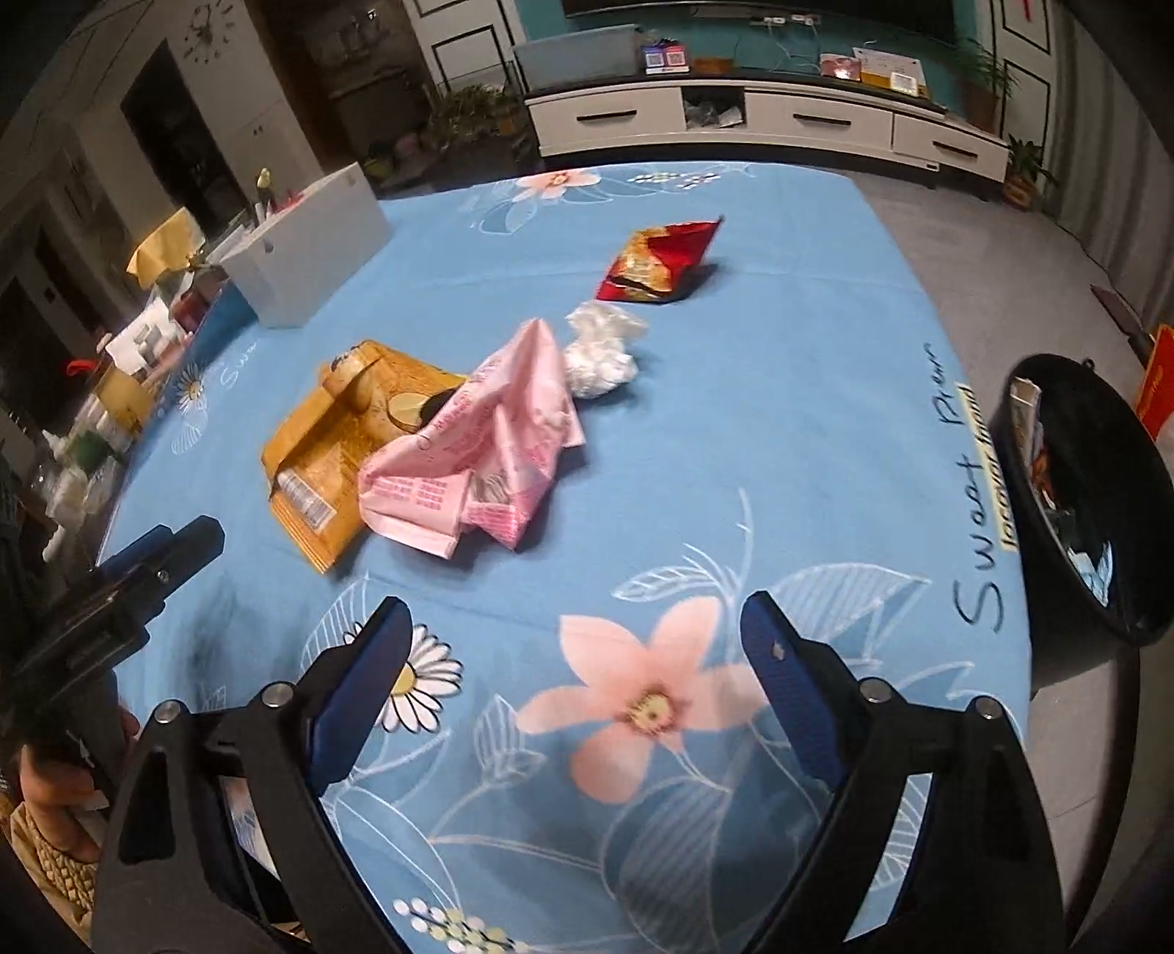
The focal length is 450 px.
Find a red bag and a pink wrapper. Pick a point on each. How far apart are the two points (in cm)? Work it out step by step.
Red bag: pixel (661, 261), depth ≈ 26.8 cm
Pink wrapper: pixel (485, 456), depth ≈ 19.5 cm
Offset in the image plane ≈ 16.1 cm
Depth offset = 26.8 - 19.5 = 7.3 cm
Distance = sqrt(offset in the image plane^2 + depth offset^2) = sqrt(16.1^2 + 7.3^2) = 17.7 cm
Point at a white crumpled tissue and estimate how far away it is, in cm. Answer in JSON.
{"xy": [599, 353], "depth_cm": 22.8}
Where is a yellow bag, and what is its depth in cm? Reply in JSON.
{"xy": [345, 448], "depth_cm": 21.7}
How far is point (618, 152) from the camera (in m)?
1.471
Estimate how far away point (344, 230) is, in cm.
41.0
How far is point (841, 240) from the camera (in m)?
0.292
